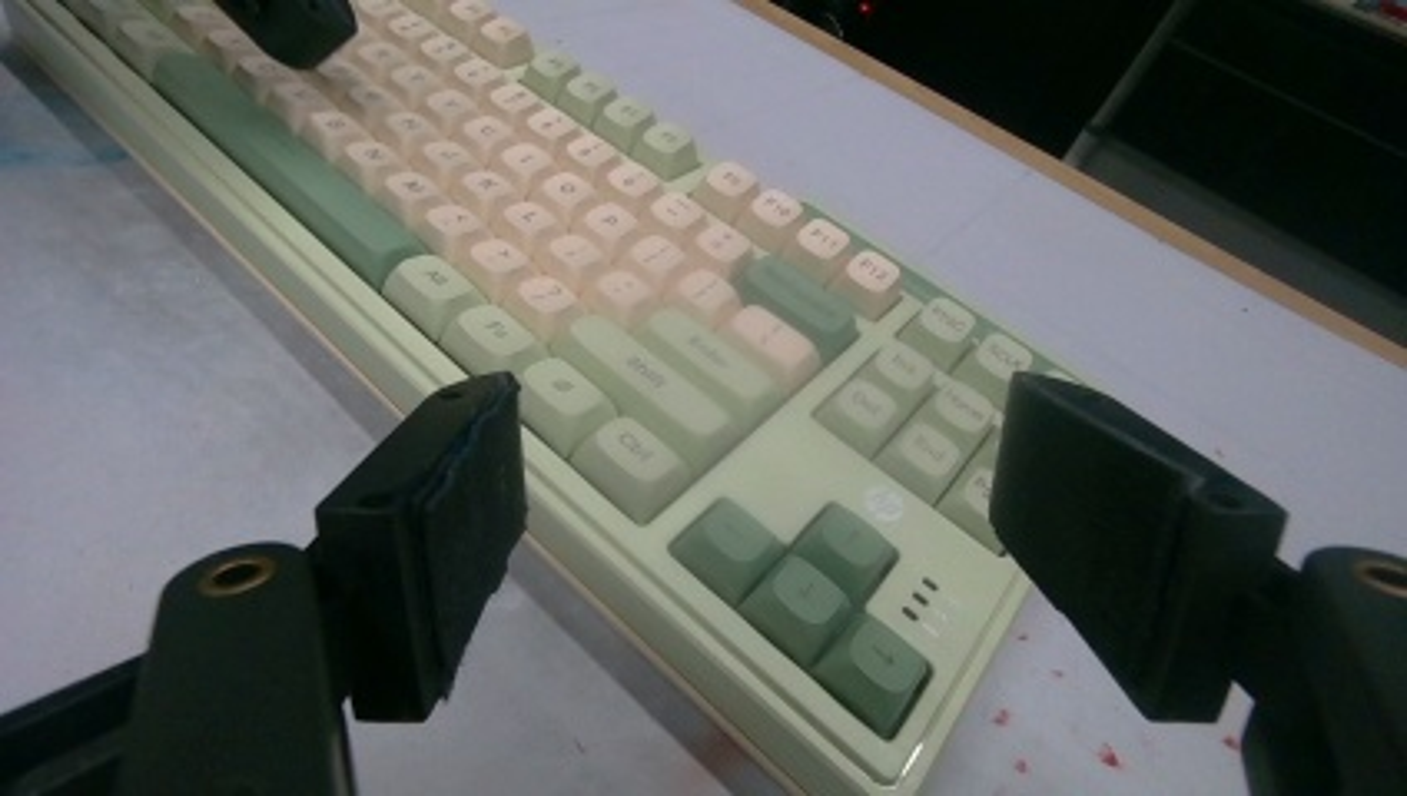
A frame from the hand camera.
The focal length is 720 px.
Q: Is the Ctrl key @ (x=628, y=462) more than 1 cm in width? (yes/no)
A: yes
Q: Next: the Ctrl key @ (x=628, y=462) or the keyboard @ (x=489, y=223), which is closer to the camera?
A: Ctrl key
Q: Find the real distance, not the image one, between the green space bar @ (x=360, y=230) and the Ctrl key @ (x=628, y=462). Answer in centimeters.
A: 9.9
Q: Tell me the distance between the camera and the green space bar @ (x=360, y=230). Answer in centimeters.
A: 18.8
